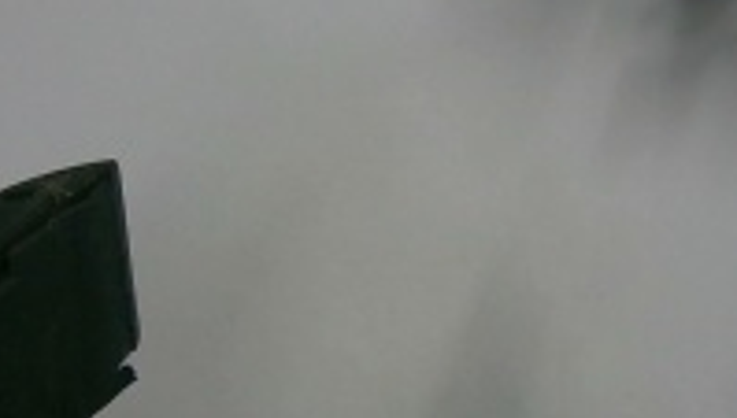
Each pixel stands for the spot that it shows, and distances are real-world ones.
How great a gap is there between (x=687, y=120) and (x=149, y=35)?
0.177 metres

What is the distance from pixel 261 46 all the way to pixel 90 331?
0.187 m

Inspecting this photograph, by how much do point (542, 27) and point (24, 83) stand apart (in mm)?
168

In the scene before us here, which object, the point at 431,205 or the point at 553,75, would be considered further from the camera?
the point at 553,75

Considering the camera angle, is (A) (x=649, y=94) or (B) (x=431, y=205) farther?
(A) (x=649, y=94)

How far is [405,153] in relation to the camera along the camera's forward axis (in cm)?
24.1

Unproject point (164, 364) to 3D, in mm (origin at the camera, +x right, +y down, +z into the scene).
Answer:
(-48, 37, 201)

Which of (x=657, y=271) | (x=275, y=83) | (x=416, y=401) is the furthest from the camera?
(x=275, y=83)

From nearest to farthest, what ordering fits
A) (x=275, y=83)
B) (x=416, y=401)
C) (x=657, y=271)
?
1. (x=416, y=401)
2. (x=657, y=271)
3. (x=275, y=83)

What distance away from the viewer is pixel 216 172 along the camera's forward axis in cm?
23.3

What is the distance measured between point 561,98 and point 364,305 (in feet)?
0.328

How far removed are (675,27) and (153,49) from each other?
0.598 ft

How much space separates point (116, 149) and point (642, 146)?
0.160 meters

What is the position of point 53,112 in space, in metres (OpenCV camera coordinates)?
(-0.090, -0.028, 0.240)

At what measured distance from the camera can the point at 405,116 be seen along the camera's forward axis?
0.818ft

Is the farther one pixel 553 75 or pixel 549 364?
pixel 553 75

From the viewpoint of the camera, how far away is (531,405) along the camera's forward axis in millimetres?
201

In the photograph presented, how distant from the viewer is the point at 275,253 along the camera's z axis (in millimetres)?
220

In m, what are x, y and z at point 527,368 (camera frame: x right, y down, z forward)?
(0.042, 0.041, 0.206)

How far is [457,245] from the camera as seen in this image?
0.225m

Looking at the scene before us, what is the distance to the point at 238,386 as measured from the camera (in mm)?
199

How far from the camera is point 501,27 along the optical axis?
27.4 centimetres

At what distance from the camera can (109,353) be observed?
8.9cm
